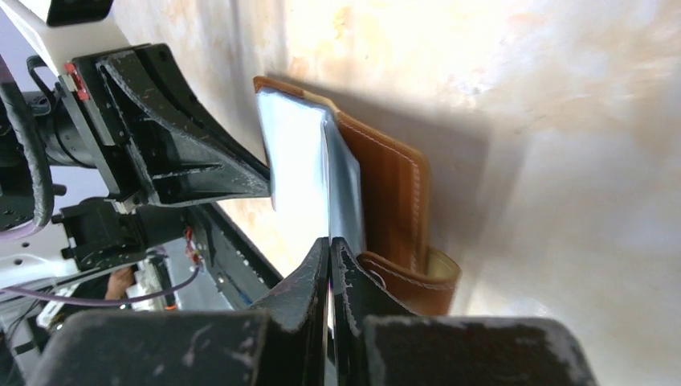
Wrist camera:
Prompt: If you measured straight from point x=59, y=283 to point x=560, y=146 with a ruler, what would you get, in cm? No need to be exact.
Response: Approximately 54 centimeters.

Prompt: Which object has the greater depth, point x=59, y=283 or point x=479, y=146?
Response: Point x=59, y=283.

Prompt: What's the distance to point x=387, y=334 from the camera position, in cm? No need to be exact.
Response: Approximately 3 centimeters.

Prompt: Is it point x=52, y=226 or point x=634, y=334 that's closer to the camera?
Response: Point x=634, y=334.

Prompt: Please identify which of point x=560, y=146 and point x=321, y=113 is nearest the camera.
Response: Point x=560, y=146.

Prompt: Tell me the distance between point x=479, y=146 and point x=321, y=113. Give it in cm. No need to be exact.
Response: Approximately 7 centimeters.

